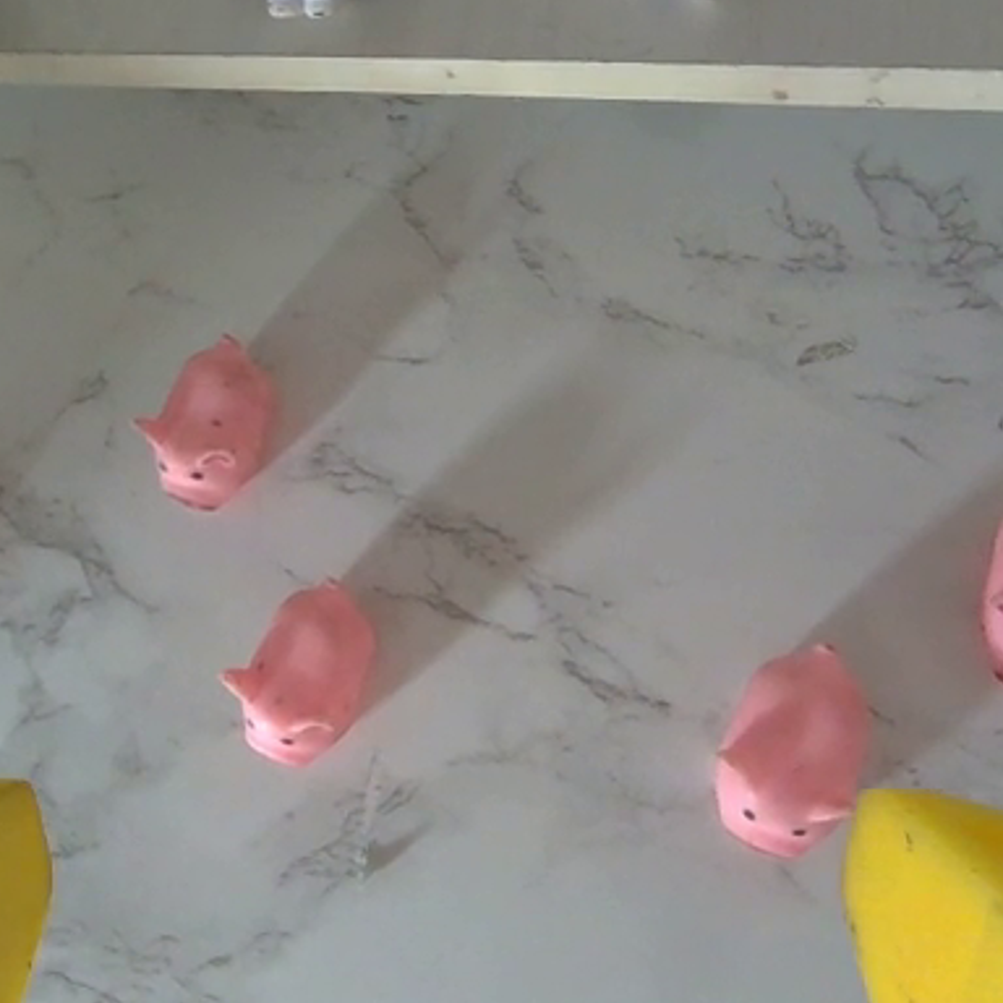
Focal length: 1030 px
Does the width of the small pink pig toy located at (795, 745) exceed 1 cm?
(a) No
(b) Yes
b

Must the small pink pig toy go left or right to be in the horizontal centre of the picture?
(a) left
(b) right
a

